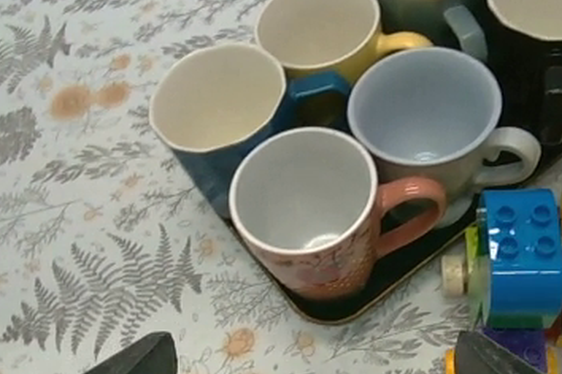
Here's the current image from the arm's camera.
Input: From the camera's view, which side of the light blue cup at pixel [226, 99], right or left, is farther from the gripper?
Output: Left.
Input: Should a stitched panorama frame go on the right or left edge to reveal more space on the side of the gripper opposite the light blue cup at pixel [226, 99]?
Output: Right.
